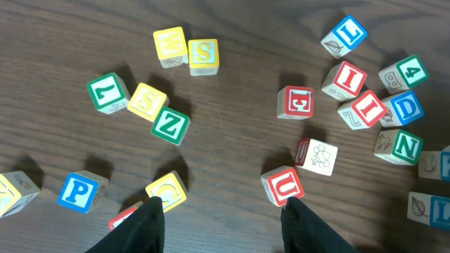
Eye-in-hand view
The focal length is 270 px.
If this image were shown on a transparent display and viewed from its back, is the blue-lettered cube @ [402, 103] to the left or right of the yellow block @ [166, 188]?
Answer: left
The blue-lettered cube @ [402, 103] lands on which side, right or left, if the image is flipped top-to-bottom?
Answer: right
